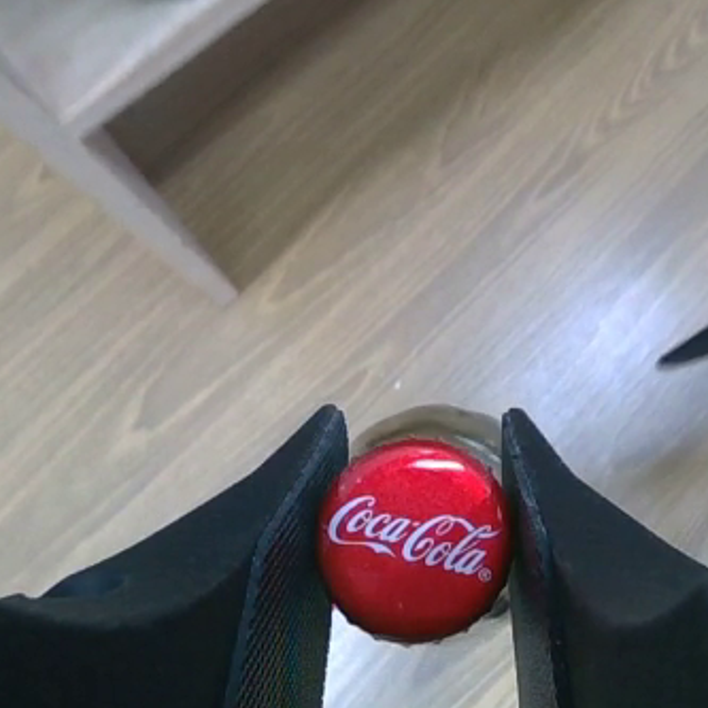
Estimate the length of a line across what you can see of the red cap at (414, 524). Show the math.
Actual span ≈ 2.6 cm
Opposite edges: (414, 441), (414, 641)
Span in the image = 641 − 441 = 200 px
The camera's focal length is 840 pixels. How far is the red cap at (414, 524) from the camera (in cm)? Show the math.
Depth = focal length × actual span / span in the image = 840 × 2.6 / 200 = 10.9 cm
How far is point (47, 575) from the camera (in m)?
0.468
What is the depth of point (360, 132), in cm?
52.7
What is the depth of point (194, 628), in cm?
6.2
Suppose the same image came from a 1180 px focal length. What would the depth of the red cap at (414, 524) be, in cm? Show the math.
Depth = focal length × actual span / span in the image = 1180 × 2.6 / 200 = 15.3 cm
